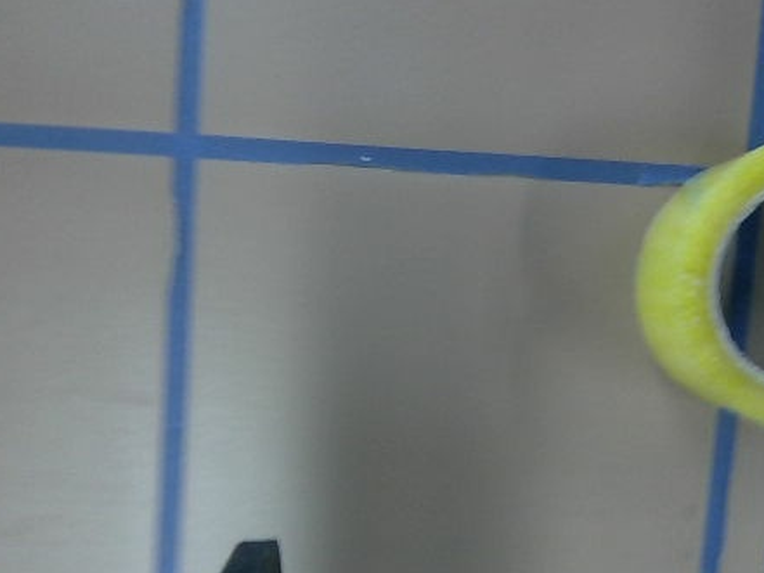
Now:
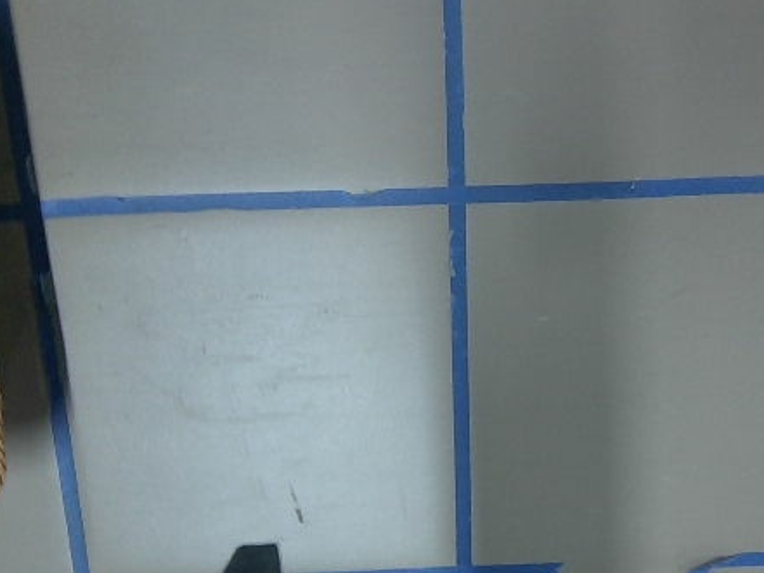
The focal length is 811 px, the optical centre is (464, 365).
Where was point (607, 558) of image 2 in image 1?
out of view
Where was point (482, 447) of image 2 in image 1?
out of view
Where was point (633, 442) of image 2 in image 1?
out of view
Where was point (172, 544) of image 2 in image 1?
out of view
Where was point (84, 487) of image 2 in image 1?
out of view
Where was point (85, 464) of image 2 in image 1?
out of view
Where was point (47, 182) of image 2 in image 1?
out of view
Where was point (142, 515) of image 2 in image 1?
out of view
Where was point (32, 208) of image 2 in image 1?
out of view
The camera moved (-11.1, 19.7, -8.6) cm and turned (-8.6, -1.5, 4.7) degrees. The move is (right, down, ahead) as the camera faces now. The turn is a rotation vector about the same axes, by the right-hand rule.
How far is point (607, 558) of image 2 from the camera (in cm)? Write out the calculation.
Same point in image 1: out of view, so can't triangulate
Estimated depth ~ 52.3 cm
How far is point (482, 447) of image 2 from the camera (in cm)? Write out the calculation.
Same point in image 1: out of view, so can't triangulate
Estimated depth ~ 50.1 cm
